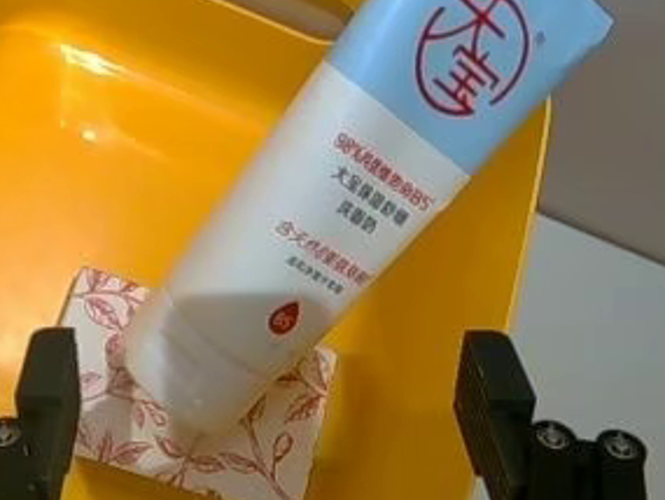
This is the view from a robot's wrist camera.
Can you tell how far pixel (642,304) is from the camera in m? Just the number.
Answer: 0.433
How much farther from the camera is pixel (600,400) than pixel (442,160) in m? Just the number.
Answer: 0.192
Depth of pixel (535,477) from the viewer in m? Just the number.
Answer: 0.151
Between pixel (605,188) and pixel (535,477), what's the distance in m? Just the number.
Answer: 0.265
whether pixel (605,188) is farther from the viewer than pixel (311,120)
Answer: Yep.
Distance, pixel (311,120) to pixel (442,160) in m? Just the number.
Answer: 0.033
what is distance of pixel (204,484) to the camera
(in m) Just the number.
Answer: 0.312
